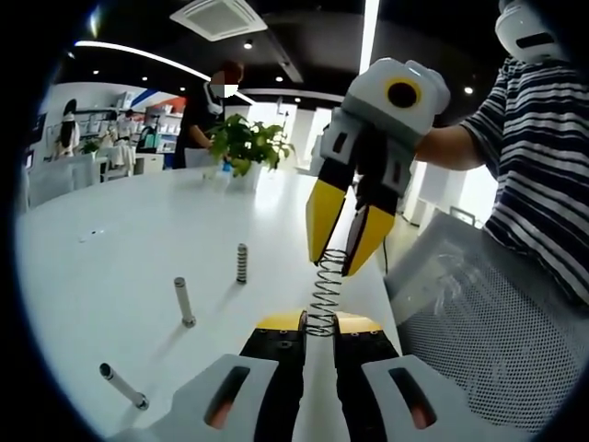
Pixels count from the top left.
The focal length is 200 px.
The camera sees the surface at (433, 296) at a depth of 0.245 m.
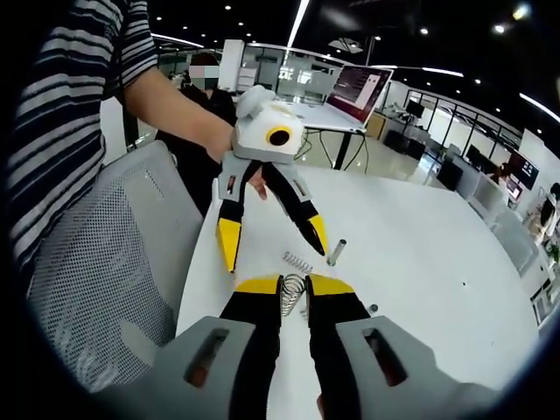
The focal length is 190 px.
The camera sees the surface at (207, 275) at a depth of 0.245 m.
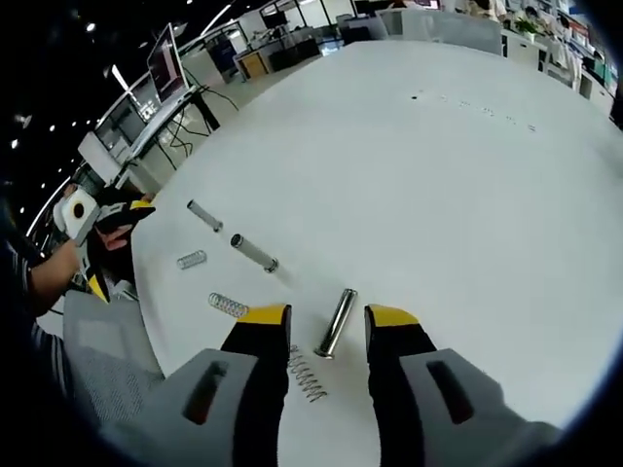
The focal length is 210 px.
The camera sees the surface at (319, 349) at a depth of 0.132 m.
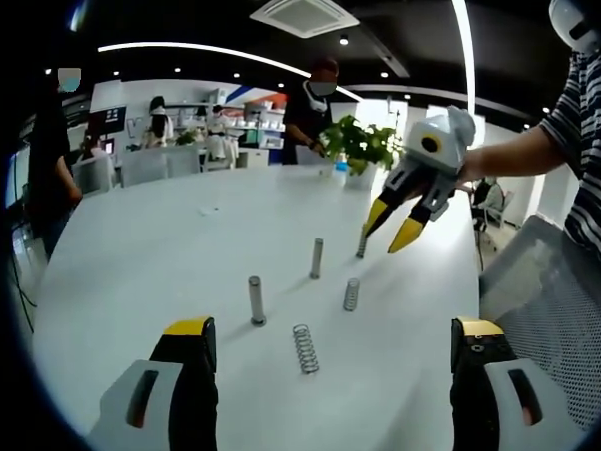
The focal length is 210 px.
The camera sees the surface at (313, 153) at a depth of 1.458 m.
